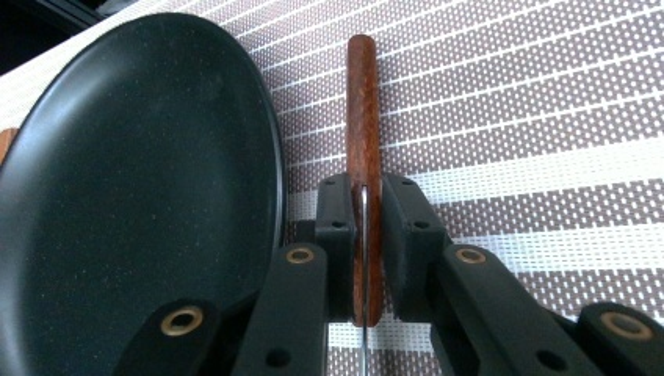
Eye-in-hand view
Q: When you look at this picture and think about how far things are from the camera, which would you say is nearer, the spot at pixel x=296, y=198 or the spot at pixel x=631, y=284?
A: the spot at pixel x=631, y=284
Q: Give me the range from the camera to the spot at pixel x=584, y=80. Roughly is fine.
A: approximately 100 millimeters
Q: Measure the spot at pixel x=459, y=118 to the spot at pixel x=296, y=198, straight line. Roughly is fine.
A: approximately 67 millimeters
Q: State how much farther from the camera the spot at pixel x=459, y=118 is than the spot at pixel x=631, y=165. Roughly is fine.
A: approximately 24 millimeters
